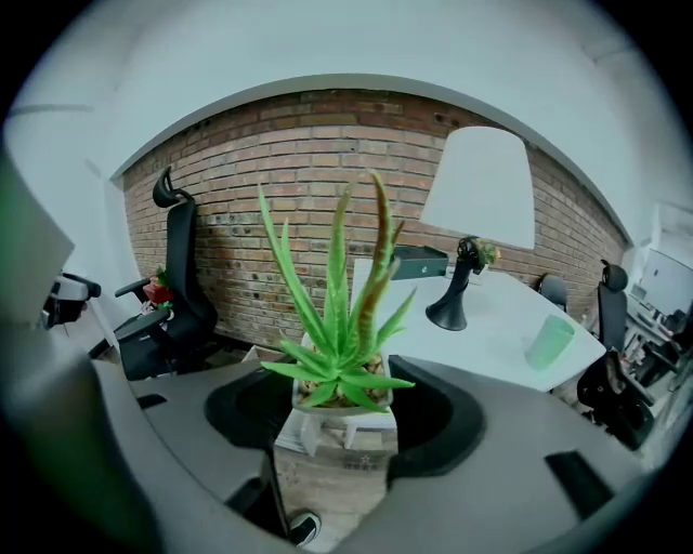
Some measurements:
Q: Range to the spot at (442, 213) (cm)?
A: 22.1 centimetres
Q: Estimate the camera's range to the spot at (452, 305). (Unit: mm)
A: 307 millimetres
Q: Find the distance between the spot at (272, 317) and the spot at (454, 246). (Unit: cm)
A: 101.7 centimetres
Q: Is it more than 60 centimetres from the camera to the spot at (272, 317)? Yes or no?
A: Yes
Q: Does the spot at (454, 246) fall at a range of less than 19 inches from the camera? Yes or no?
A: No
